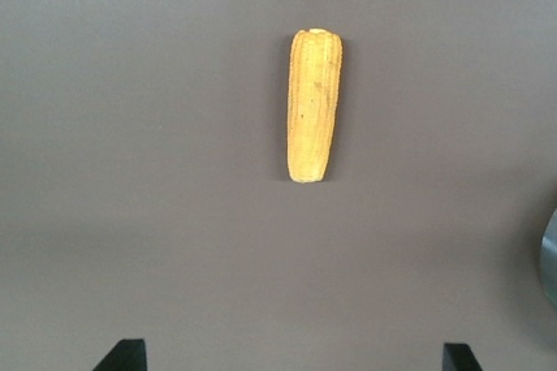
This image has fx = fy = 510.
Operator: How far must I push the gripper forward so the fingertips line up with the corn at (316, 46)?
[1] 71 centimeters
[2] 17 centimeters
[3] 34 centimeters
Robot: [3]
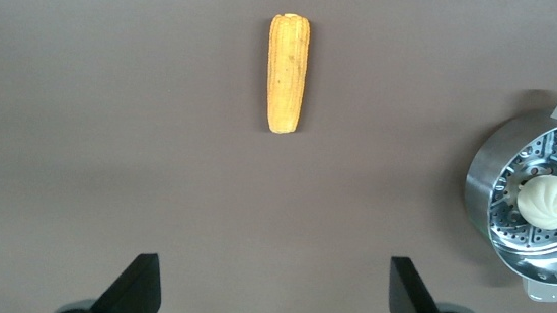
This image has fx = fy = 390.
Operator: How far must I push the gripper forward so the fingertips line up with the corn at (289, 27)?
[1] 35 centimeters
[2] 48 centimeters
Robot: [1]
